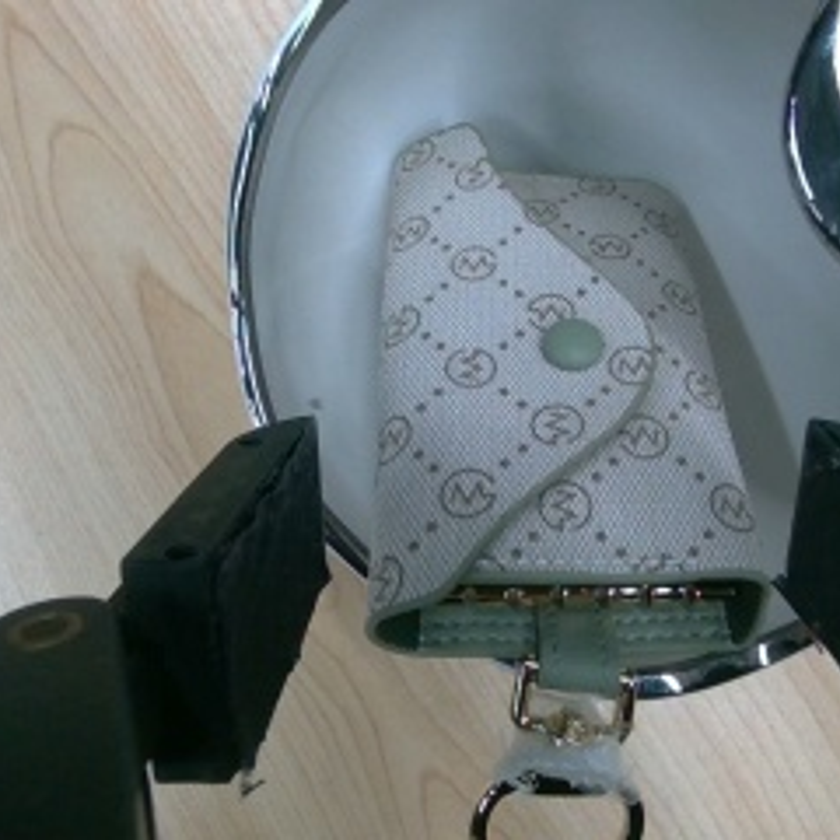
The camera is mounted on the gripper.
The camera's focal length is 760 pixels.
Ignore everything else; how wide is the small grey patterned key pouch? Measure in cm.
5.9
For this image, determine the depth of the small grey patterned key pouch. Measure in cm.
12.0
